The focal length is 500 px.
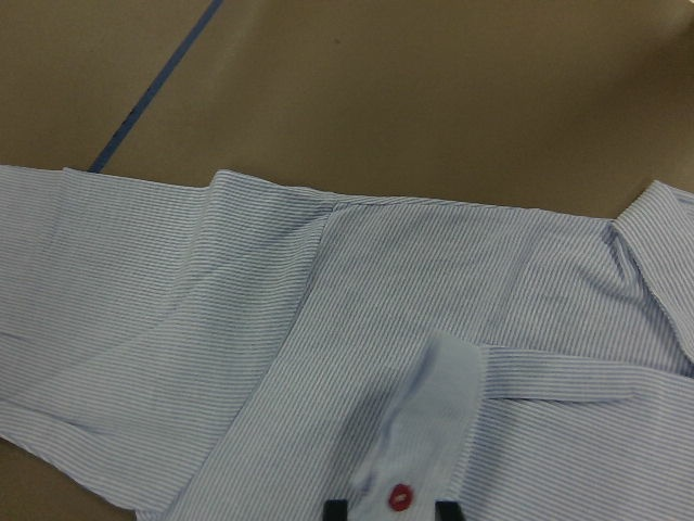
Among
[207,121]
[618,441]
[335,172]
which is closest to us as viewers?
[618,441]

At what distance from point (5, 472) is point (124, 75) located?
302 mm

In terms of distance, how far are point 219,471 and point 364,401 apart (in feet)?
0.298

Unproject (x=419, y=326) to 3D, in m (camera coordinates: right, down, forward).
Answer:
(0.043, 0.041, 0.302)

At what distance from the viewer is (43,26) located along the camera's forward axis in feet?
1.468

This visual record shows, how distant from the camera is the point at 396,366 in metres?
0.293

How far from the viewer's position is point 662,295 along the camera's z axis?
284 mm

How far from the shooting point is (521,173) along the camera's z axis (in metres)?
0.331

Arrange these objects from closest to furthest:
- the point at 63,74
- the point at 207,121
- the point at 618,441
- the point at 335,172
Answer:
the point at 618,441 → the point at 335,172 → the point at 207,121 → the point at 63,74

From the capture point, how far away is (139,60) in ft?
1.363

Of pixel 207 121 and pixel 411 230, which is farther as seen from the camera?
pixel 207 121

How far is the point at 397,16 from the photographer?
395 millimetres

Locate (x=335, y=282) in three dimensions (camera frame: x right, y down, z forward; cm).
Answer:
(-0.8, 1.5, 32.0)

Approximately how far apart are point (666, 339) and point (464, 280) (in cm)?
11.5

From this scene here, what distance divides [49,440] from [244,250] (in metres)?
0.166

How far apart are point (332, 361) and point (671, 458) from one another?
0.610 feet

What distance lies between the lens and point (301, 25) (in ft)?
1.329

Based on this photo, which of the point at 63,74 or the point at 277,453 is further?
the point at 63,74

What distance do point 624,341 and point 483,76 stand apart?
0.204 meters

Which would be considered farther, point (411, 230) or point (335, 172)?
point (335, 172)

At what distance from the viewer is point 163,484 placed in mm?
286

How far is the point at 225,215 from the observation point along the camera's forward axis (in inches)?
13.22

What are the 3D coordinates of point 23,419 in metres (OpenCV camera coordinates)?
(-0.204, 0.101, 0.314)
